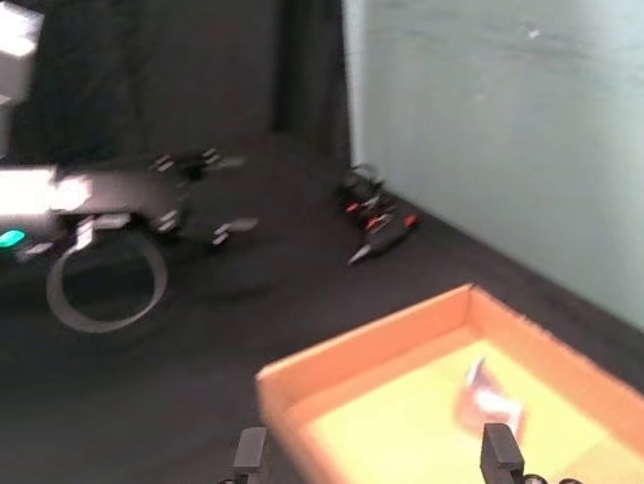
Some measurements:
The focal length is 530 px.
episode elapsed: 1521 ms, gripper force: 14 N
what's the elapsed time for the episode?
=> Elapsed time is 1521 ms.
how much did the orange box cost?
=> Can't tell the price from a photo.
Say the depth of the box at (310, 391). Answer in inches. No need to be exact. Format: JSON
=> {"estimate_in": 15}
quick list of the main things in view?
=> robot arm with gripper, orange box, small shiny item, black and red tool, black cloth, pale wall panel
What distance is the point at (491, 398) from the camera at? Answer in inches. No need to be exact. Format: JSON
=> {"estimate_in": 14}
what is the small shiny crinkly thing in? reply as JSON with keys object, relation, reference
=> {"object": "small shiny item", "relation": "in", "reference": "orange box"}
